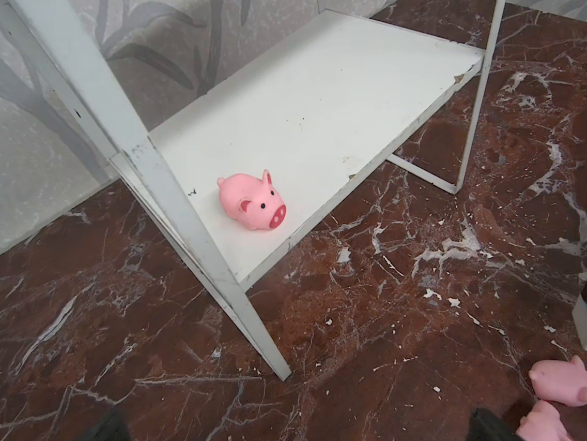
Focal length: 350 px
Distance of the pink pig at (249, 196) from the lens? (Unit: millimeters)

225 millimeters

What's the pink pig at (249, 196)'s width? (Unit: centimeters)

4.0 centimeters

